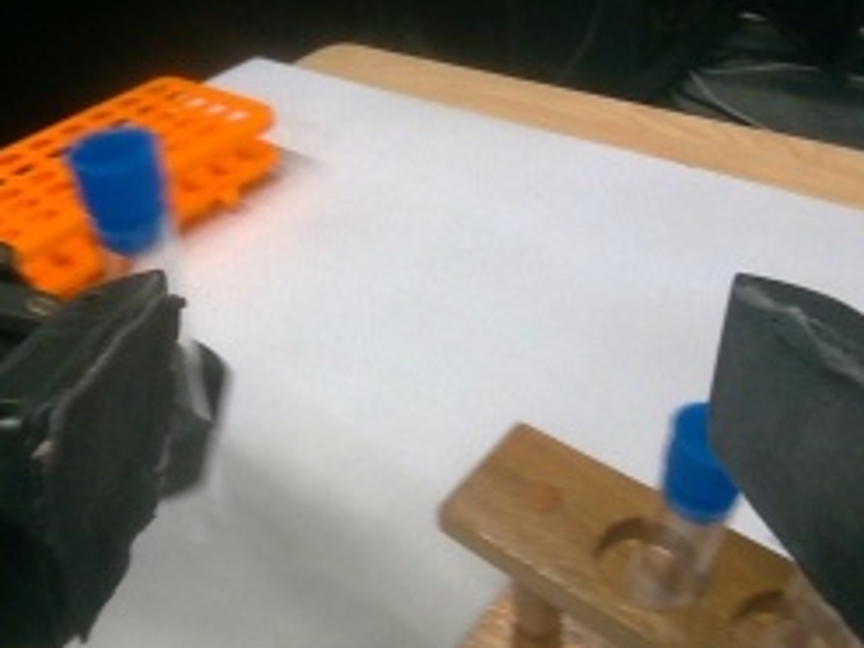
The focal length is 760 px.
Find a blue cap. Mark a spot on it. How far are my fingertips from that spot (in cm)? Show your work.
Where the fingertips would meet: pixel (426, 338), depth ≈ 11.2 cm
Blue cap: pixel (697, 488), depth ≈ 13.8 cm
Forward = object depth - fingertip depth = 13.8 - 11.2 = 2.6 cm
Right of the fingertips ≈ 5.2 cm
Down from the fingertips ≈ 2.9 cm
Total distance = sqrt(forward^2 + right^2 + down^2) = sqrt(2.6^2 + 5.2^2 + 2.9^2) = 6.5 cm
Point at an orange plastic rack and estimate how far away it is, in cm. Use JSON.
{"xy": [5, 201], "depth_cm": 42.4}
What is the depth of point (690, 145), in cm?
48.8
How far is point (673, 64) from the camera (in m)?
1.761
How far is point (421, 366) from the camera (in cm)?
34.0
